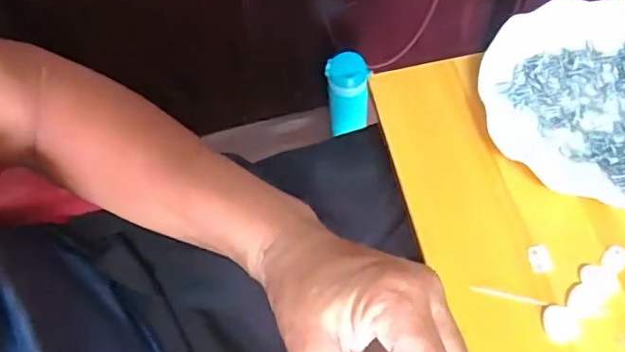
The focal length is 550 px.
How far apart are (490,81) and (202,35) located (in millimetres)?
641

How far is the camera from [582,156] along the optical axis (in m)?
0.403

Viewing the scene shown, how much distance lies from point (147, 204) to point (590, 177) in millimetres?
307

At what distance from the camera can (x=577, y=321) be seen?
0.354 meters

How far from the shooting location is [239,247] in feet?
0.999

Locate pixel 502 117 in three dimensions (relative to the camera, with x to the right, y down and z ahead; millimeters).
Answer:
(143, -44, 408)

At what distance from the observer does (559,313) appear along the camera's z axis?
356 millimetres

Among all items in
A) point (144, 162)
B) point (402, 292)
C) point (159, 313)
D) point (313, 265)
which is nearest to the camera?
point (402, 292)

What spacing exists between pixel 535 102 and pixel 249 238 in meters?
0.260

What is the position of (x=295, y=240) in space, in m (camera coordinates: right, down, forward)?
(-0.009, 0.035, 0.294)

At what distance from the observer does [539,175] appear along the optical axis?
391mm

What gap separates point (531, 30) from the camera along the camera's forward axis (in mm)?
442

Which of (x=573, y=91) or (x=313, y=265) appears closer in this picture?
(x=313, y=265)

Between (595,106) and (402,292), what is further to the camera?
(595,106)

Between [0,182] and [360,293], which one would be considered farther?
[0,182]

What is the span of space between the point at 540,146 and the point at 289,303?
240mm

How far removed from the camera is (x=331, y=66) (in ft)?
2.668

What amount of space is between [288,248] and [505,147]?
7.71 inches

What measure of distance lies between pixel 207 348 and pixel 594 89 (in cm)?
36.1

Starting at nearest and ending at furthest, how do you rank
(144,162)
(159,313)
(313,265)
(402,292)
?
(402,292)
(313,265)
(144,162)
(159,313)

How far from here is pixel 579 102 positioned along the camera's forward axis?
1.400 ft

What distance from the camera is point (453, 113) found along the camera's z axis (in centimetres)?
43.5

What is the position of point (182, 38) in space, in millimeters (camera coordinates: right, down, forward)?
(-226, -240, 951)
